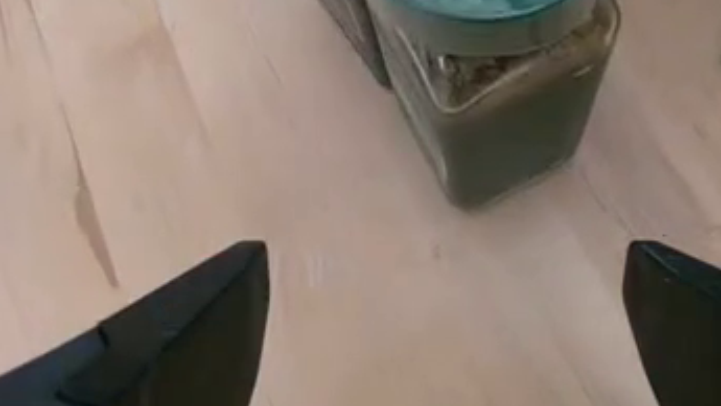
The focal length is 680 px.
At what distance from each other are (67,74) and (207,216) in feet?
0.254

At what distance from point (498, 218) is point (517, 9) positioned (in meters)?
0.102

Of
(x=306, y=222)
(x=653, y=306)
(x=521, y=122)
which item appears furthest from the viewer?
(x=306, y=222)

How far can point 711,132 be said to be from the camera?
0.194m

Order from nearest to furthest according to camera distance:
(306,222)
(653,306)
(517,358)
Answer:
(653,306) < (517,358) < (306,222)

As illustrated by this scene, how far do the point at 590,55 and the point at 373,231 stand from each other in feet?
0.304

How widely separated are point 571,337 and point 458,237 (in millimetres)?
42

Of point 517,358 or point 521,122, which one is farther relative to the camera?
point 517,358

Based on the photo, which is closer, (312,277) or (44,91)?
(312,277)

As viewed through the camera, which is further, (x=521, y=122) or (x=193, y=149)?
(x=193, y=149)

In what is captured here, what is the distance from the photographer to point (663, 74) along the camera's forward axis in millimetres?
201

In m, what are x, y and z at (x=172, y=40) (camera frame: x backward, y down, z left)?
(-0.235, -0.056, 0.065)

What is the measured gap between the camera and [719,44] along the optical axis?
0.656 ft

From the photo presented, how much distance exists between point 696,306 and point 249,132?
0.521 ft

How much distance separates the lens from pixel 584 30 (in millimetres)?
125

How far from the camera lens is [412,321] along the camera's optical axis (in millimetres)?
196

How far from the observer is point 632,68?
8.00 inches

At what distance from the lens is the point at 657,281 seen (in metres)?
0.100

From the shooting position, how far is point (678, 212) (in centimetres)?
19.0

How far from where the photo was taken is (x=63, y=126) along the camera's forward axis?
9.21 inches

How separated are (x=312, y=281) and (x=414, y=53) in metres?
0.098

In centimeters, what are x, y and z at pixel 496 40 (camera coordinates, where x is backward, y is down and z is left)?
(-10.9, -2.7, -2.2)

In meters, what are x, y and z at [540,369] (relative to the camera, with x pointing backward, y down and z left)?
(-0.186, 0.045, -0.049)
